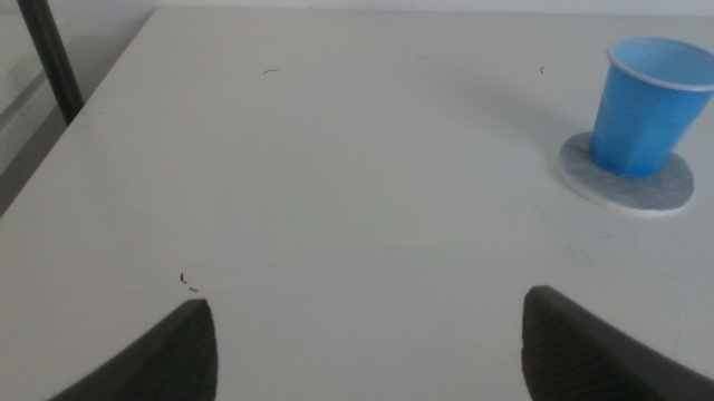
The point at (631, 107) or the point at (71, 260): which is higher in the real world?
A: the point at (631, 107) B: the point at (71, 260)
A
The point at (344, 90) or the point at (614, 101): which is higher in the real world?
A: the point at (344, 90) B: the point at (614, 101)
B
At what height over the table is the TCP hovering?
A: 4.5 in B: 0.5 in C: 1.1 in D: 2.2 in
A
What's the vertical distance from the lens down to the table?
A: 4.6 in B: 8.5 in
B
